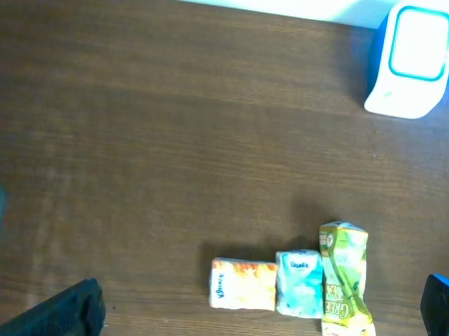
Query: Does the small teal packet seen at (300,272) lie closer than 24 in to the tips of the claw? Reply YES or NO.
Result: YES
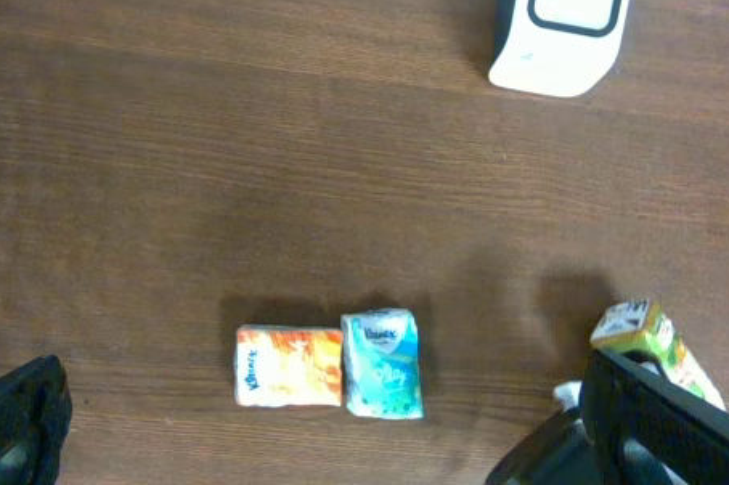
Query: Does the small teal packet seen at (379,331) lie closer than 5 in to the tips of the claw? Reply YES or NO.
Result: NO
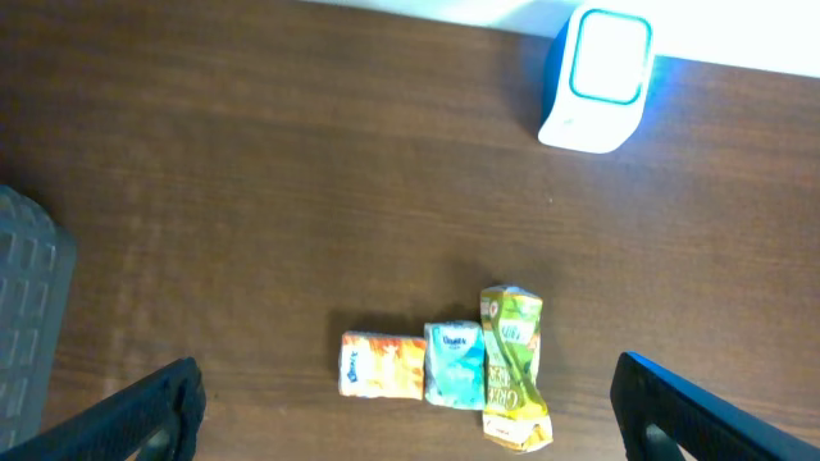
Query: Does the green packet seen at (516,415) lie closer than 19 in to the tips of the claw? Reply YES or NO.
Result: YES
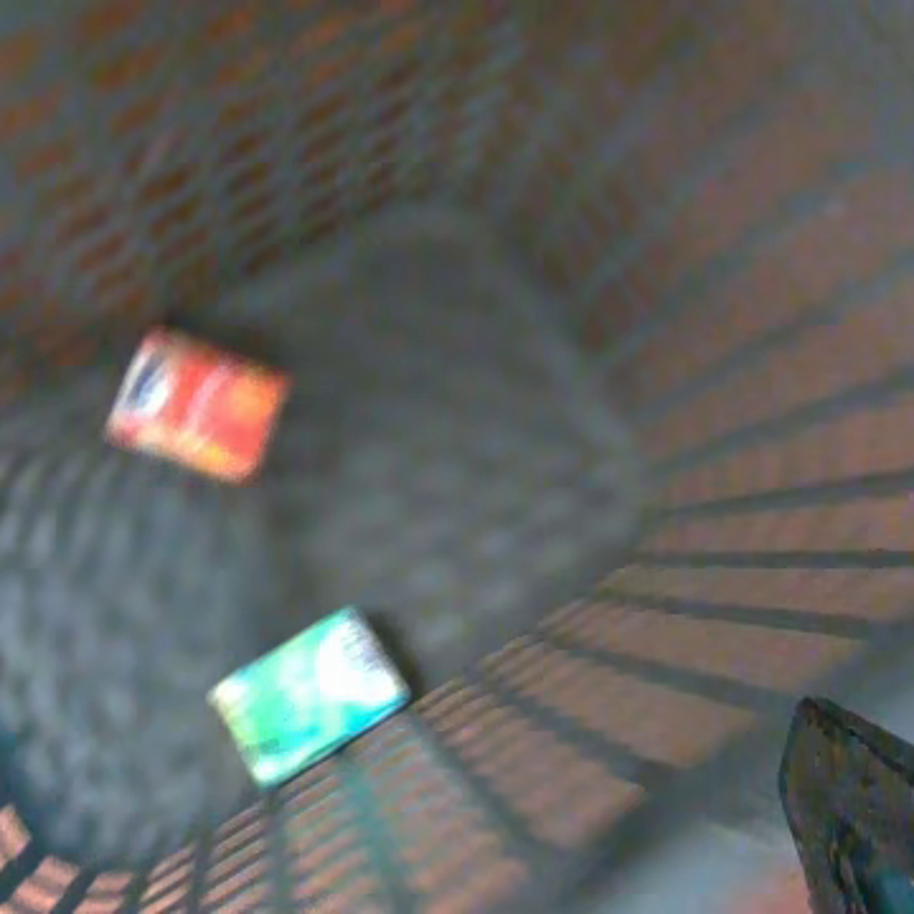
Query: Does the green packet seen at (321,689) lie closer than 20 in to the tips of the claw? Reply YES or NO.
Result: YES
